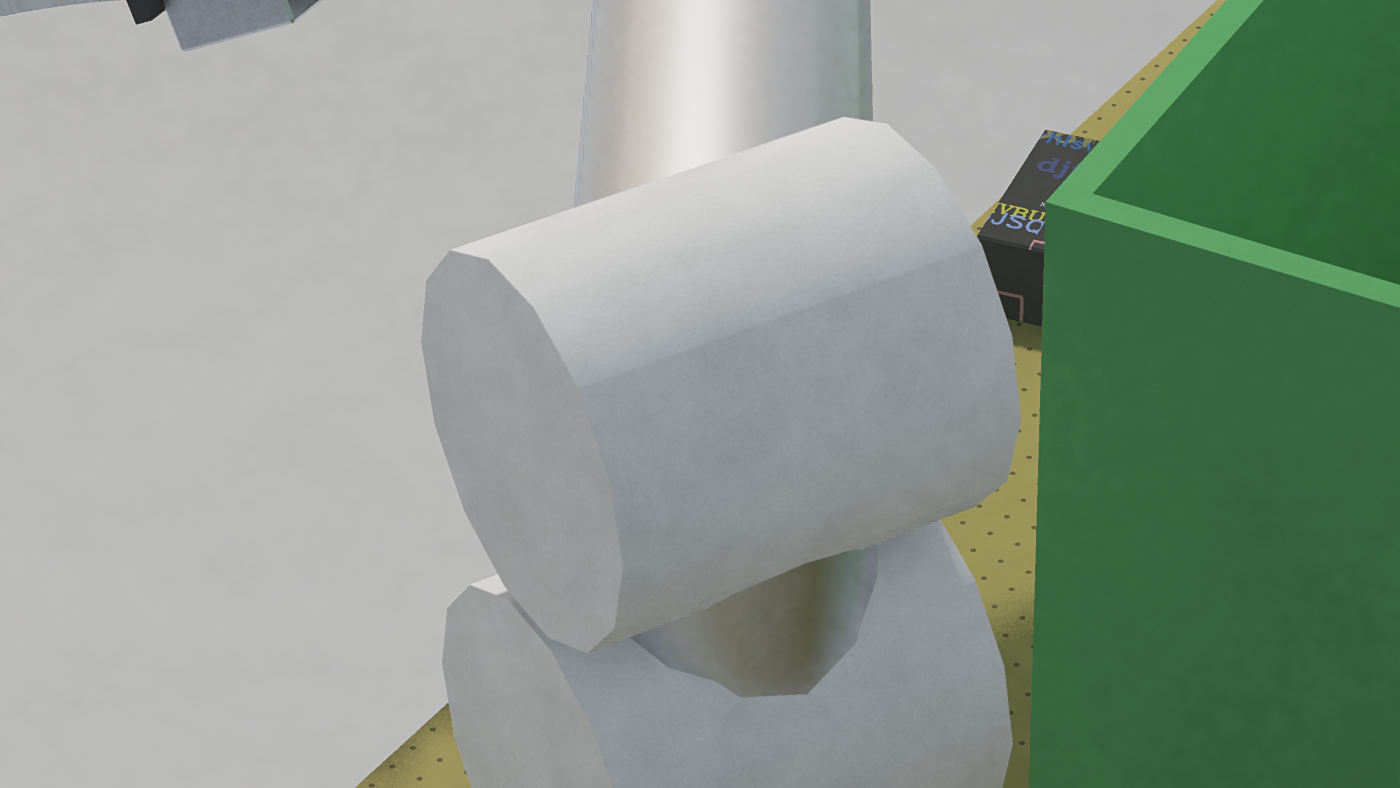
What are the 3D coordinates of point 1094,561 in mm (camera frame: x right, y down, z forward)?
(97, 41, 1212)

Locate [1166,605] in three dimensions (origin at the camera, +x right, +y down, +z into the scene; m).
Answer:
(0.115, 0.052, 1.208)

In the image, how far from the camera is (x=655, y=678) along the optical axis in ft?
3.401

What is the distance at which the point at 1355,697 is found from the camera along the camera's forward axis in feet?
3.913

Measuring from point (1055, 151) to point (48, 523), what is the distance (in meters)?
1.259

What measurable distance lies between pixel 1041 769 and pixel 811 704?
0.225 m

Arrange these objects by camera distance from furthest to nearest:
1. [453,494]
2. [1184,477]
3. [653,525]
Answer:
[453,494]
[1184,477]
[653,525]

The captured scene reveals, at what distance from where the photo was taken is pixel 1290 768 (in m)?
1.216

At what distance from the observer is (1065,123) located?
9.754 ft

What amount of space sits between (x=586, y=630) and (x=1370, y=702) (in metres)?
0.259

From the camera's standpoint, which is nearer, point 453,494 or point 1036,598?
point 1036,598

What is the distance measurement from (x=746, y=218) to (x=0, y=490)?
1.743 meters

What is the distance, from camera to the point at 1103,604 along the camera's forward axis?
1219 mm

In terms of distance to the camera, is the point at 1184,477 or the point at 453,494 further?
the point at 453,494

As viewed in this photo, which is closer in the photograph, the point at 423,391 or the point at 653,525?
the point at 653,525

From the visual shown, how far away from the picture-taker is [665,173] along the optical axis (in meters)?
1.048

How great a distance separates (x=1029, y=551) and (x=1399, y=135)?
0.160 meters

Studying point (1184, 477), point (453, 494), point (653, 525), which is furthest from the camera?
point (453, 494)

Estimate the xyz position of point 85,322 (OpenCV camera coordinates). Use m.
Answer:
(-0.353, -0.041, 2.827)

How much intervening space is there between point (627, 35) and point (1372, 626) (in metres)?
0.231

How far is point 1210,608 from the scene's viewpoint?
1201 millimetres

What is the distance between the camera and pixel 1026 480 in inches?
56.33

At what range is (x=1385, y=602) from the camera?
3.842ft
